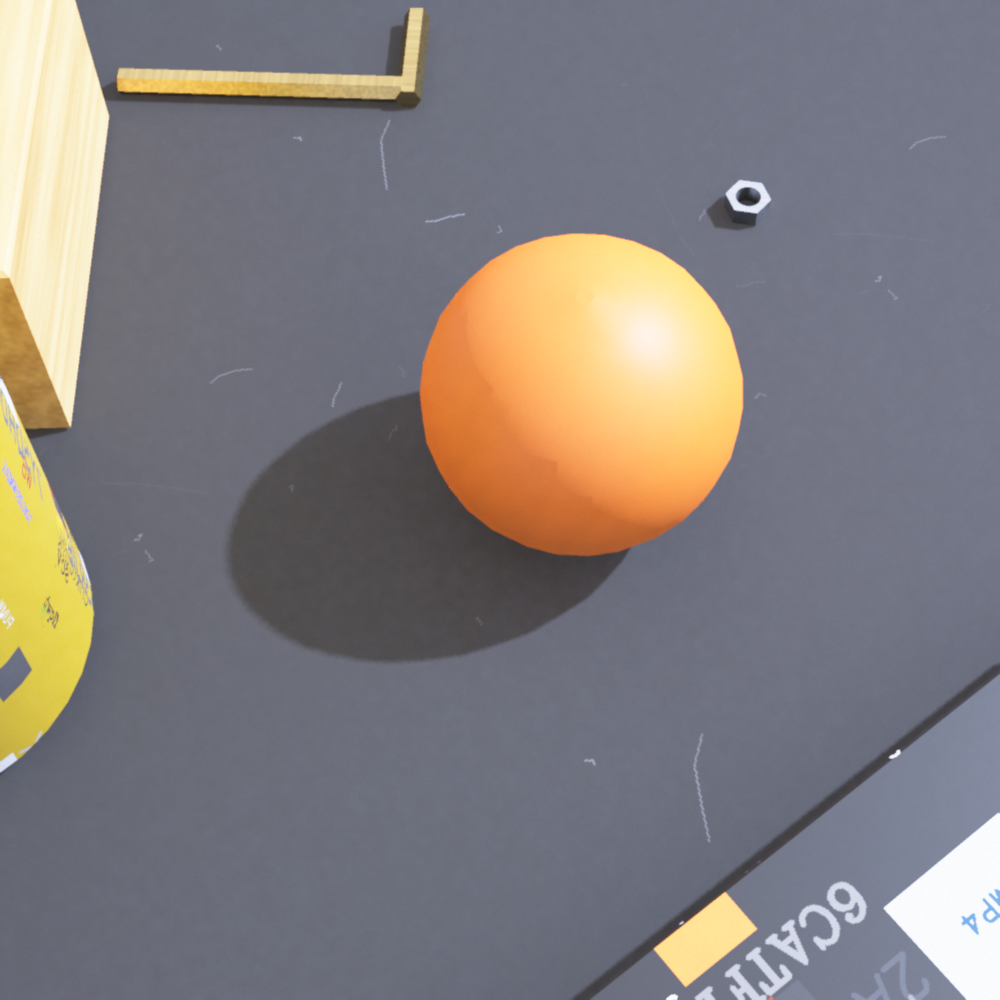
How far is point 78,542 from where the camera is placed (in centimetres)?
38.9

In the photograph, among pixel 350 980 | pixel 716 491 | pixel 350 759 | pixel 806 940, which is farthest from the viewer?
pixel 716 491

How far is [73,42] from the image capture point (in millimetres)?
417

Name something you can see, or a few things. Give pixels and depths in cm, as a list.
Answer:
- ball [581, 394]: 33.4 cm
- nut [747, 194]: 43.5 cm

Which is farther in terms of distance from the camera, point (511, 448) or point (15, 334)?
point (15, 334)

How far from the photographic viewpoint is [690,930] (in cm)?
31.6

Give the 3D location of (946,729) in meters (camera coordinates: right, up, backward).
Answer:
(0.085, -0.044, -0.336)

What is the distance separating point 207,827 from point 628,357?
4.97 inches

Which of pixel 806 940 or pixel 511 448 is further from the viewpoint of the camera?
pixel 511 448

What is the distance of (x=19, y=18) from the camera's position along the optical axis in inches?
15.49

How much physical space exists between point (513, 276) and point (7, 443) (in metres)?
0.102

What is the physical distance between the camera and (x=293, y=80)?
0.452m

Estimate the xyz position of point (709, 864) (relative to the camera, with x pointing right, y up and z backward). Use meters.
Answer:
(0.041, -0.072, -0.349)

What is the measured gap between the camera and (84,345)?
0.417 meters

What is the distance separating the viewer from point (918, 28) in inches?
18.35

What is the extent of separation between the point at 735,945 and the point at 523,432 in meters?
0.102

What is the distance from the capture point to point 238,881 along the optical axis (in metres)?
0.349

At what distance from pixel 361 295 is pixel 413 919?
0.505 feet
